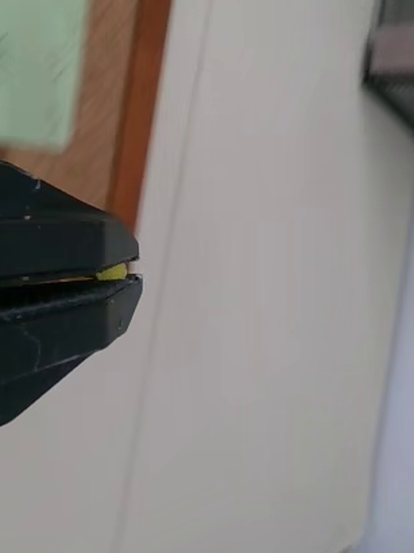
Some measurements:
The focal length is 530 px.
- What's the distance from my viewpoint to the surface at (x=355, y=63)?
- About 16.2 inches.
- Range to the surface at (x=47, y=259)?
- About 2.6 inches.
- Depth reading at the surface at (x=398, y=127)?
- About 20.3 inches.
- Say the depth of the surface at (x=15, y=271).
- About 2.4 inches.
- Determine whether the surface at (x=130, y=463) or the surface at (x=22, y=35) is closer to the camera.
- The surface at (x=22, y=35).
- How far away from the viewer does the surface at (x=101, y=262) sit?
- About 3.0 inches.
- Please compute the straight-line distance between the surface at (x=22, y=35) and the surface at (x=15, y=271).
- About 4.0 inches.
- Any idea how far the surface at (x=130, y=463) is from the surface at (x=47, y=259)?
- About 9.2 inches.
